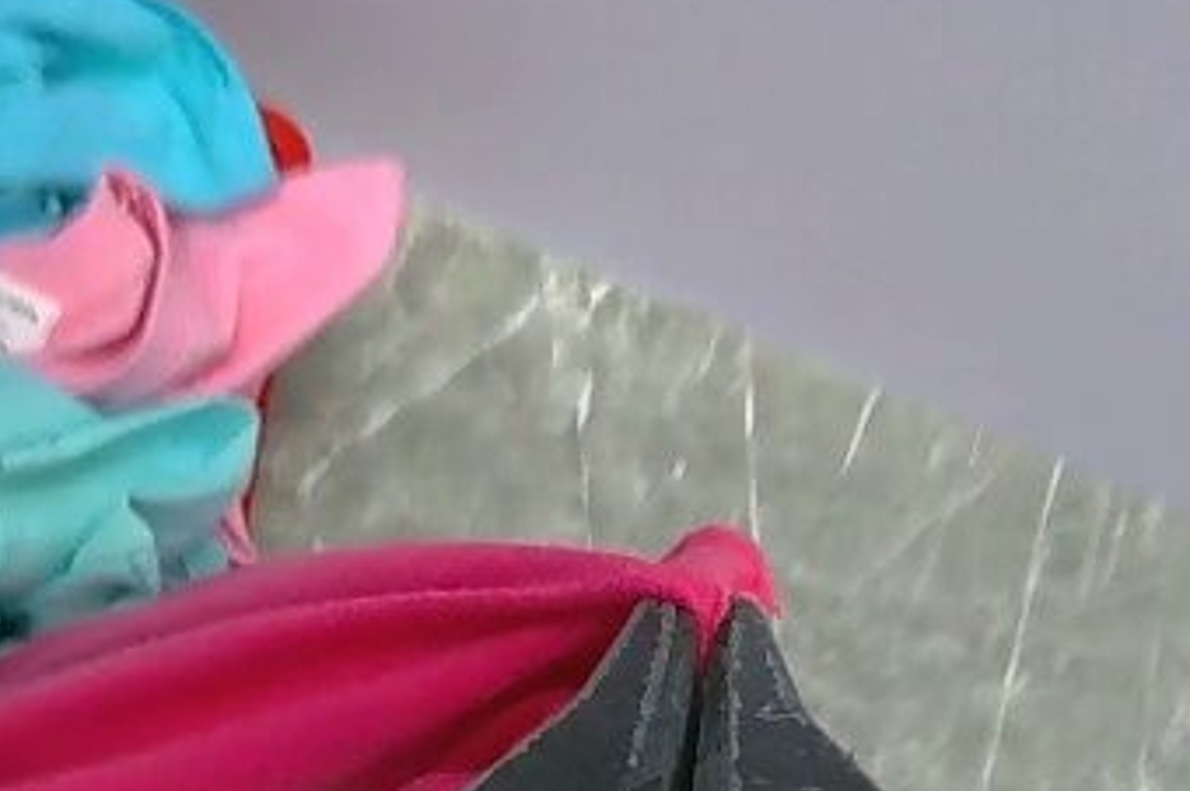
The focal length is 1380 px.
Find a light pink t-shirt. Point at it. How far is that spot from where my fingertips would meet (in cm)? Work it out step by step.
Where the fingertips would meet: pixel (714, 623), depth ≈ 14.9 cm
Light pink t-shirt: pixel (218, 281), depth ≈ 47.7 cm
Forward = object depth - fingertip depth = 47.7 - 14.9 = 32.8 cm
Right of the fingertips ≈ -18.6 cm
Down from the fingertips ≈ -8.0 cm
Distance = sqrt(forward^2 + right^2 + down^2) = sqrt(32.8^2 + (-18.6)^2 + (-8.0)^2) = 38.5 cm
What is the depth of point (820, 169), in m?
0.629
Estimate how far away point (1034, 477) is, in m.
0.860
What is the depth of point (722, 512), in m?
0.713
